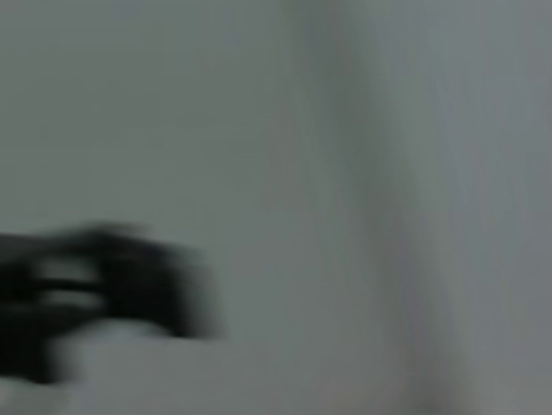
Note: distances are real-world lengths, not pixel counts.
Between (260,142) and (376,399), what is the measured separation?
21.8cm

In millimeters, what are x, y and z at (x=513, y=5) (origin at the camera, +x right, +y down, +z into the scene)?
(131, -113, 728)

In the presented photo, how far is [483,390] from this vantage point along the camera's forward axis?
876 millimetres

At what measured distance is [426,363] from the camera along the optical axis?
0.92m

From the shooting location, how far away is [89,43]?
3.003 ft

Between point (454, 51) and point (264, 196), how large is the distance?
235mm

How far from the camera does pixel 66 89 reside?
2.982ft

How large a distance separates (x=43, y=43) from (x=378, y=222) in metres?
0.27

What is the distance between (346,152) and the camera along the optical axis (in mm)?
926

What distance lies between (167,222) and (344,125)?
0.15 meters

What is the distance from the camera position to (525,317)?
813 millimetres

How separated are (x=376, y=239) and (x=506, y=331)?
13.2 cm

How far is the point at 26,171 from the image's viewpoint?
89.9 cm

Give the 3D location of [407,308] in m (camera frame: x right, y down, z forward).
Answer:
(0.092, 0.071, 0.917)

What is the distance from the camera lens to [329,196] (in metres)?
0.98

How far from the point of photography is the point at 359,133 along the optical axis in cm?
89.9

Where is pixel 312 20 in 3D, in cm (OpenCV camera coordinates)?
(2.6, -13.3, 90.8)

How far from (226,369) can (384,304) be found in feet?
0.42
